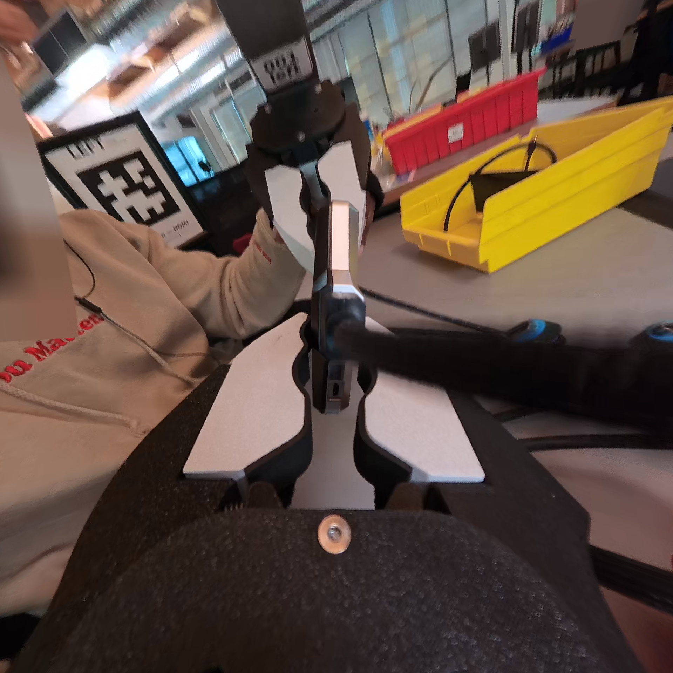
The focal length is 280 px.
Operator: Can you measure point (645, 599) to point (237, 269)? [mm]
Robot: Around 463mm.
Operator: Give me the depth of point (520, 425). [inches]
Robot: Around 8.5in.
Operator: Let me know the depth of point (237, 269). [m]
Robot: Around 0.436m.
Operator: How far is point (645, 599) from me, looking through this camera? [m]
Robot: Around 0.061m.
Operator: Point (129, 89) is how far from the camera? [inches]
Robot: Around 181.1in.
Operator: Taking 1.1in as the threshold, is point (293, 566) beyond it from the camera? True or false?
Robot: True.
